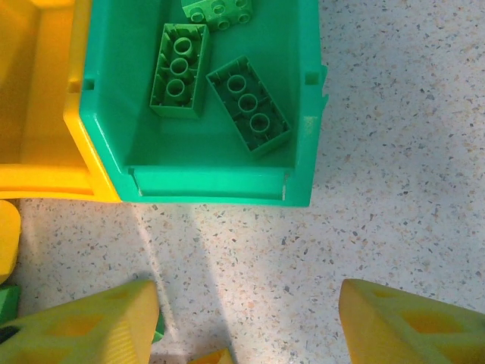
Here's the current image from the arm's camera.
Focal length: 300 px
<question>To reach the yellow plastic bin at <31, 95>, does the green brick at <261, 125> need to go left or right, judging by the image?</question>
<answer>Left</answer>
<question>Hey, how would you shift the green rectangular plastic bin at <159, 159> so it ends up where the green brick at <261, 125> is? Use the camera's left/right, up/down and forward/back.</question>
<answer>Right by 7.5 cm / up by 2.2 cm / back by 1.7 cm</answer>
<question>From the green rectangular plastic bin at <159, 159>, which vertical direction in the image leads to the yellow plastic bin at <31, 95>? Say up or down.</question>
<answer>Up</answer>
